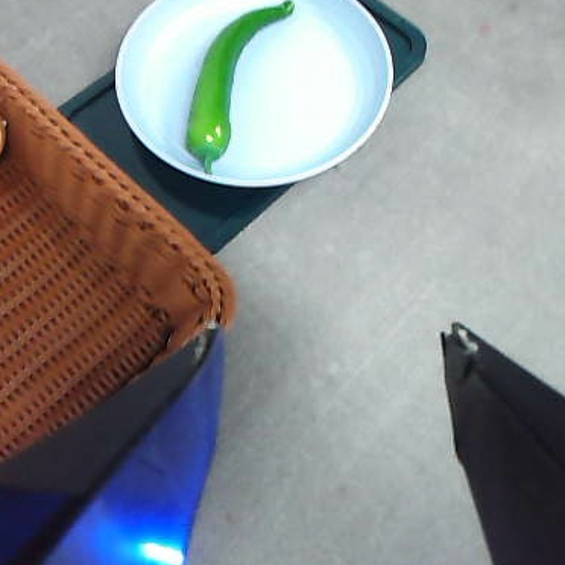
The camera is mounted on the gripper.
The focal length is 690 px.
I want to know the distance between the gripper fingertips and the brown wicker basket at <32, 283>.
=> ~35.9 cm
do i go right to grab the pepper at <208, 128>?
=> No
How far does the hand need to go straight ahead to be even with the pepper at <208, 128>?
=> ~35.2 cm
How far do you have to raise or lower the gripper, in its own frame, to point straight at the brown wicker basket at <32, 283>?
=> 12.5 cm down
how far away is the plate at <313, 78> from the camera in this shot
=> ~53.3 cm
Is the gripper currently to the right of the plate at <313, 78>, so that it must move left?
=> Yes
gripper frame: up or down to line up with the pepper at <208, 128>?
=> Down
